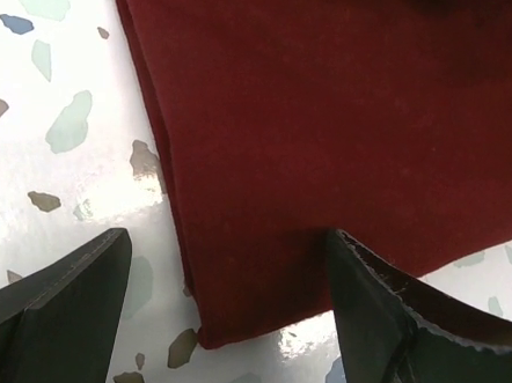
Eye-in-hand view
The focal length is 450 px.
Q1. The maroon cloth at (372,94): still ahead of the fingertips after they advance 40 mm in the direction they face?
(a) Yes
(b) No
A1. a

Q2. By how much, and which way, is the maroon cloth at (372,94) off to the side of the gripper?
(a) 56 mm to the left
(b) 56 mm to the right
A2. b

